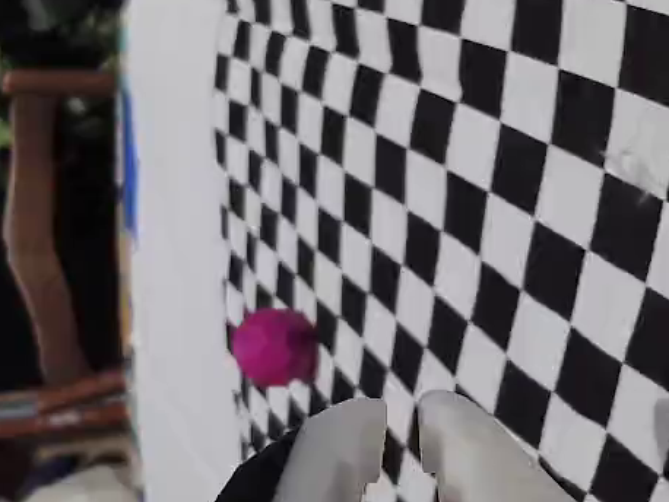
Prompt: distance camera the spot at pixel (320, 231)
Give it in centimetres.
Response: 31.4 centimetres from the camera.

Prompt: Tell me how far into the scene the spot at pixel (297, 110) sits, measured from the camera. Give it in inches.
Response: Maybe 12.5 inches.

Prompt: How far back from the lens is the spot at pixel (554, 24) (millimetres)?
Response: Depth: 182 millimetres.

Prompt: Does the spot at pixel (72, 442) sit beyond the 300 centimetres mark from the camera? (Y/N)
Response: N.

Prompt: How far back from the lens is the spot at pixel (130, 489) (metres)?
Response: That's 1.326 metres.

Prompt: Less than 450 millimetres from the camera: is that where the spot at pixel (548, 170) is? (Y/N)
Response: Y.

